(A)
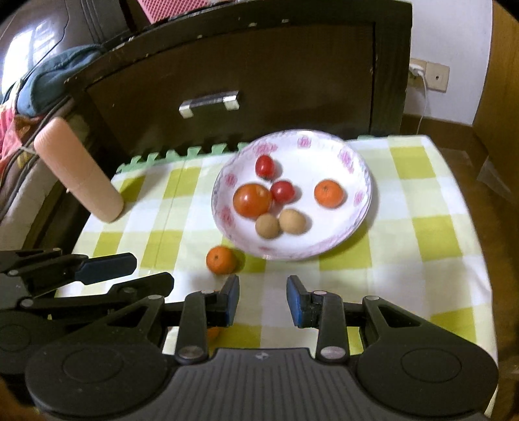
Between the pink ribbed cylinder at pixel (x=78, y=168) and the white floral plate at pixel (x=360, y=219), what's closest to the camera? the white floral plate
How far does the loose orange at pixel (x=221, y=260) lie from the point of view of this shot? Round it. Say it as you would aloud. twenty-five centimetres
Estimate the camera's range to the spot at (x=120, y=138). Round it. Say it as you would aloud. forty centimetres
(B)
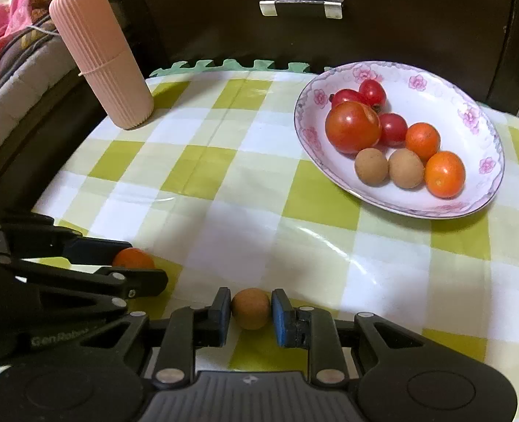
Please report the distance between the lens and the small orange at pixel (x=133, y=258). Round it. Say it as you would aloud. seventeen centimetres
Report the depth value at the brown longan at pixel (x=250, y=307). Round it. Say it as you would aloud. thirteen centimetres
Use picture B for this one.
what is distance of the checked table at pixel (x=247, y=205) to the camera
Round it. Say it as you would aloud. twenty-one centimetres
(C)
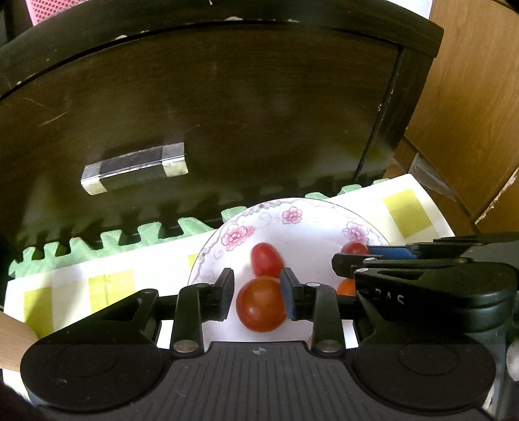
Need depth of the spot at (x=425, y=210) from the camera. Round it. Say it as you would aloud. twenty-six centimetres
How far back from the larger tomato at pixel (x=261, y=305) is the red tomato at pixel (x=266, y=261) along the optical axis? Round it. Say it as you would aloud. three centimetres
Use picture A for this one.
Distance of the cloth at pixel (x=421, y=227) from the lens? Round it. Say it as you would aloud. twenty-three centimetres
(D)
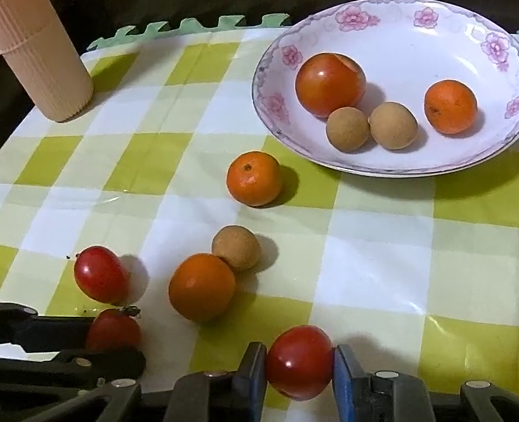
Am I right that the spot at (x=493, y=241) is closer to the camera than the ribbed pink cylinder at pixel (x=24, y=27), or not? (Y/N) Y
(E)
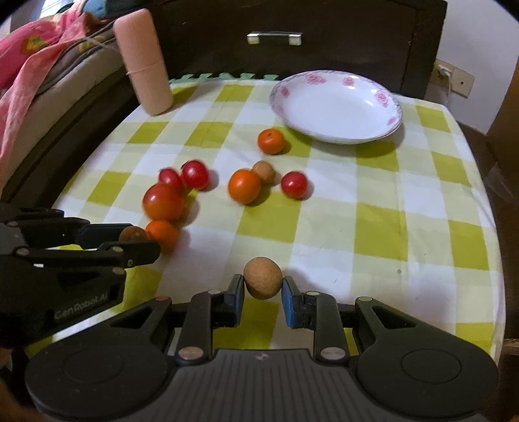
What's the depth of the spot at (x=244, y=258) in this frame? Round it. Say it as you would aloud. twenty-two centimetres
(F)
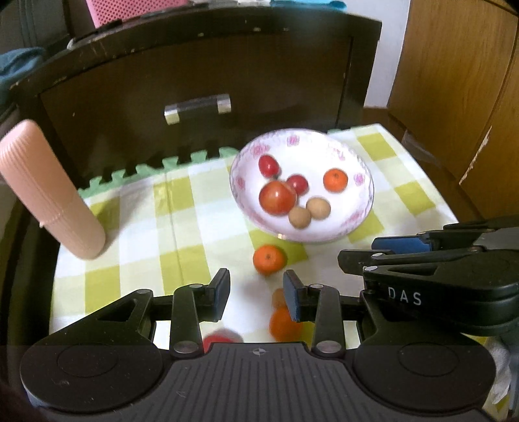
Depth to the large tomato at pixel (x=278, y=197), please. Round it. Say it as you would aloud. twenty-seven centimetres
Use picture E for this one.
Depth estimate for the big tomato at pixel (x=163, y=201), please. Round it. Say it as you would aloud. twenty-two centimetres
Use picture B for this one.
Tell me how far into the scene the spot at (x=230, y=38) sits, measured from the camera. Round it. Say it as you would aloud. thirty-one centimetres
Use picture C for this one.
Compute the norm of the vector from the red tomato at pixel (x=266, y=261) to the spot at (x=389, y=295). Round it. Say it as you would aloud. twelve centimetres
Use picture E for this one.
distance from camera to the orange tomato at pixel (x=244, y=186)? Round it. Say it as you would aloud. twenty-three centimetres
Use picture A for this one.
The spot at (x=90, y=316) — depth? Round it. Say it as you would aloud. nine centimetres
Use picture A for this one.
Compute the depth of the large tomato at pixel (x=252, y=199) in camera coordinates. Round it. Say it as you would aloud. twenty-six centimetres
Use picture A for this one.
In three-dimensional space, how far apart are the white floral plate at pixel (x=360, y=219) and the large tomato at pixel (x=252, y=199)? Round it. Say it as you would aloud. eleven centimetres
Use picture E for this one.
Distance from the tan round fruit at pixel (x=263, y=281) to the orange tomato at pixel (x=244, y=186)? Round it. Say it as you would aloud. twelve centimetres
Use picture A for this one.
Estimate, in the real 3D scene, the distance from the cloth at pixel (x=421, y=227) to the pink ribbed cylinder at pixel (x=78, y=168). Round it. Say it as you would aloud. forty-five centimetres
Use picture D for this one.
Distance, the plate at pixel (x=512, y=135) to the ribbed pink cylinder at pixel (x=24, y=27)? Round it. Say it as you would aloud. thirty-six centimetres
